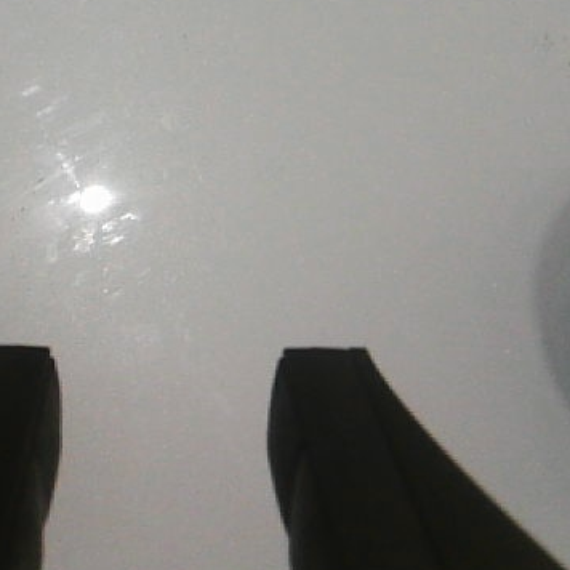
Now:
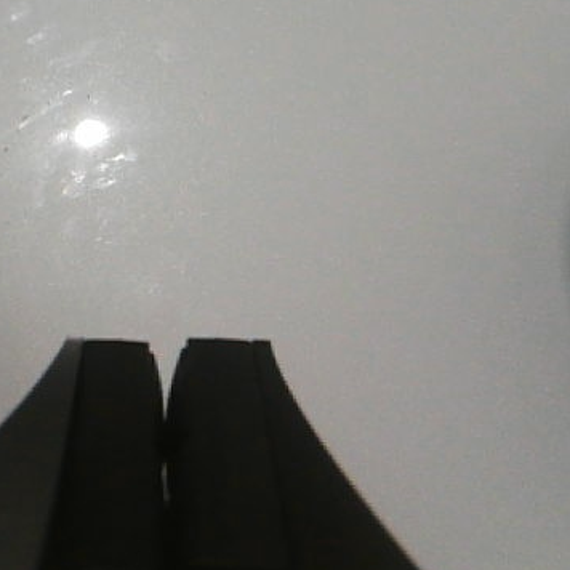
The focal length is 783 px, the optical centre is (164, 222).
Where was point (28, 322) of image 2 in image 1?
hidden
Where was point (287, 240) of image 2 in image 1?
[280, 292]
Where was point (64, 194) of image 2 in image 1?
[76, 250]
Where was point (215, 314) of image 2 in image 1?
[214, 359]
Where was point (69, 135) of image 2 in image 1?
[81, 196]
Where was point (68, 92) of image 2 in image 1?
[79, 157]
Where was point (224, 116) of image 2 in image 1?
[222, 178]
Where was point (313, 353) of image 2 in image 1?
hidden
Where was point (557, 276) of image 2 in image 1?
[528, 324]
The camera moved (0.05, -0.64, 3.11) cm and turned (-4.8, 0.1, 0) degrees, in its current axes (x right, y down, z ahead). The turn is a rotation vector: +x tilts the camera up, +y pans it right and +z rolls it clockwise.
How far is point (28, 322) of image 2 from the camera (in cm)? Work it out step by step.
In image 1: hidden, so can't triangulate
Estimated depth ≈ 32.6 cm
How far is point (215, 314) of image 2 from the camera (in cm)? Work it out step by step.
In image 1: (214, 359)
Lens distortion: small
Without the rotation = (214, 359) rotated by (4.8, -0.1, 0) degrees = (212, 292)
Shift in y = 292 − 314 = -22 px
Pixels from centre = 292 − 222 = 70 px
Depth = (focal length × move down − pixels from centre × move ahead) ÷ shift = (783 × (-0.64) − 70 × 3.11) ÷ (-22) = (-501.12 − 217.7) ÷ (-22) = -718.82 ÷ (-22) = 32.7 cm
